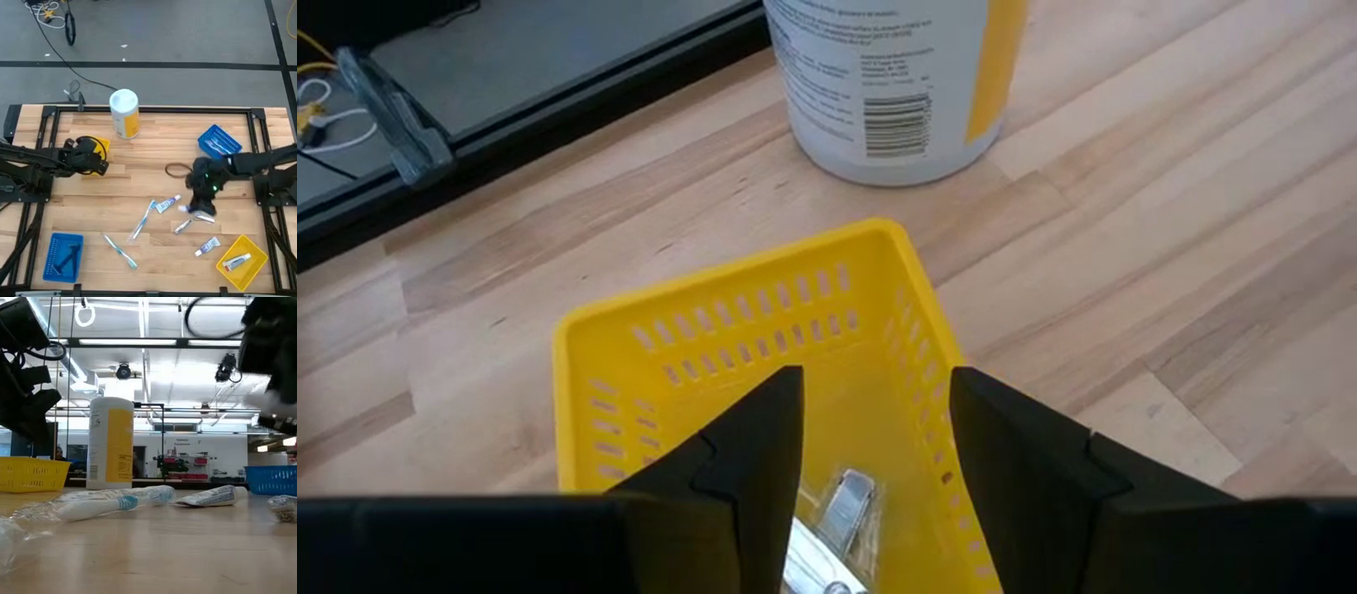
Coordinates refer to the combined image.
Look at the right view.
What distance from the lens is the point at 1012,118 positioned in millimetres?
261

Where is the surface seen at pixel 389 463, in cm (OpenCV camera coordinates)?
(-17.5, 6.4, 21.0)

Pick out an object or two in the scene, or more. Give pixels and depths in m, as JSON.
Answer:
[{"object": "yellow tray", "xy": [729, 332], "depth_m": 0.187}]

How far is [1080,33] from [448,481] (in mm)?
362

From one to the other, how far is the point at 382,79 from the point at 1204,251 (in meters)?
0.395

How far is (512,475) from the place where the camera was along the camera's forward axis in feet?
0.664

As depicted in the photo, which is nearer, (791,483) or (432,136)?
(791,483)

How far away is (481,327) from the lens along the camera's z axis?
0.235m

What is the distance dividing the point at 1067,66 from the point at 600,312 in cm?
25.4

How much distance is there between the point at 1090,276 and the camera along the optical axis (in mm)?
217

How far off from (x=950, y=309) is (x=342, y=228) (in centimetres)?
29.0

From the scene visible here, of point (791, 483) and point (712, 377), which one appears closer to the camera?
point (791, 483)

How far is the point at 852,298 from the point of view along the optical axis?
0.189 meters

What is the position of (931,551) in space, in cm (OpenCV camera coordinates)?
(3.3, 8.2, 17.4)

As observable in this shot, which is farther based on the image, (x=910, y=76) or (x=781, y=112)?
(x=781, y=112)

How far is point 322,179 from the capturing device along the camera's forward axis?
27.4 centimetres

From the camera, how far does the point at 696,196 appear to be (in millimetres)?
256

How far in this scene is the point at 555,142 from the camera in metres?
0.279
